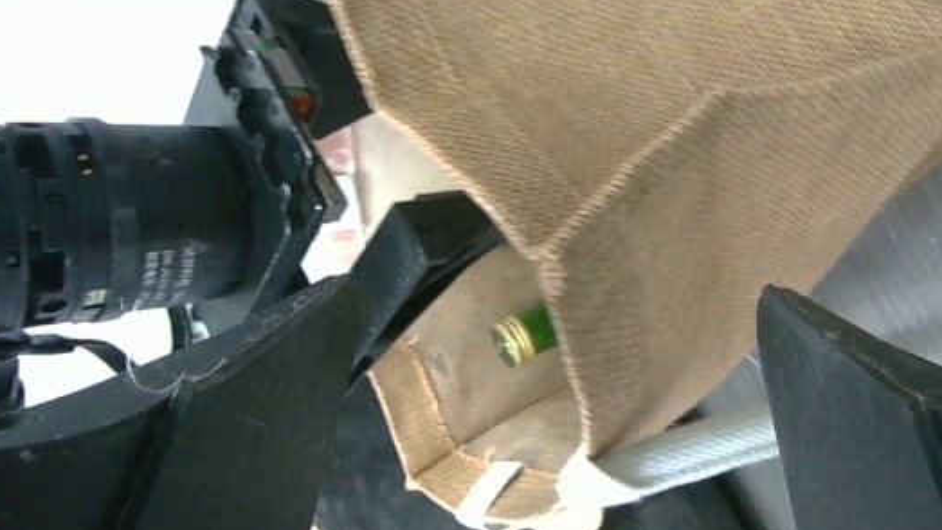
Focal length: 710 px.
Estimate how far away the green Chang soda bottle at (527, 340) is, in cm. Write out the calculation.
Actual span ≈ 2.5 cm
Edges: (515, 316), (535, 356)
Span in pixels = √((535 - 515)² + (356 - 316)²) = 45 px
Distance from the camera = focal length · actual span / span in pixels = 710 · 2.5 / 45 = 39.4 cm
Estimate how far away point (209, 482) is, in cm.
8.7
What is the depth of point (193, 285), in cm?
20.8
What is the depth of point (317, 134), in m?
0.284
